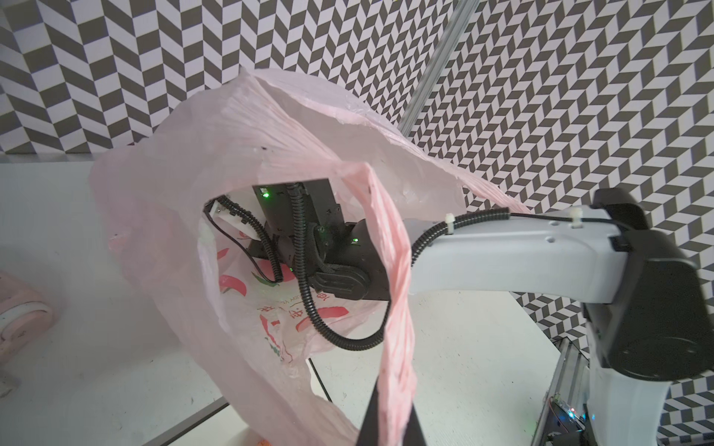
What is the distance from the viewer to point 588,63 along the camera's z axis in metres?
0.497

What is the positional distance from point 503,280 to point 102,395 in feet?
1.244

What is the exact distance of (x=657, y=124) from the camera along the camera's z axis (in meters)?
0.461

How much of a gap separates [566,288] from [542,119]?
53.7cm

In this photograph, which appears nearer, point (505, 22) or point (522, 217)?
point (522, 217)

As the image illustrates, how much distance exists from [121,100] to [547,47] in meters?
0.768

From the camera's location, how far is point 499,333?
21.36 inches

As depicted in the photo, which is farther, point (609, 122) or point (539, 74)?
point (539, 74)

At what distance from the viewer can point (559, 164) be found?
0.576m

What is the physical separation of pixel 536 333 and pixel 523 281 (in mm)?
523

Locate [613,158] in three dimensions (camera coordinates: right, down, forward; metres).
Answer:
(0.481, -0.162, 0.513)

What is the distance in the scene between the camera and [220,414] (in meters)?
0.263

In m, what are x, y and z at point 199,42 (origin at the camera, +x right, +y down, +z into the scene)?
(-0.258, -0.265, 0.355)

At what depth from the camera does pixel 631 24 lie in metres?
0.447

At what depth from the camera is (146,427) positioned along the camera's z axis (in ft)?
0.772

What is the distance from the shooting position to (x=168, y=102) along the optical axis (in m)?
0.381

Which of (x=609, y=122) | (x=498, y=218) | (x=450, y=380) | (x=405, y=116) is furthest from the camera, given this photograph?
(x=405, y=116)

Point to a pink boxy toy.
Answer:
(23,309)
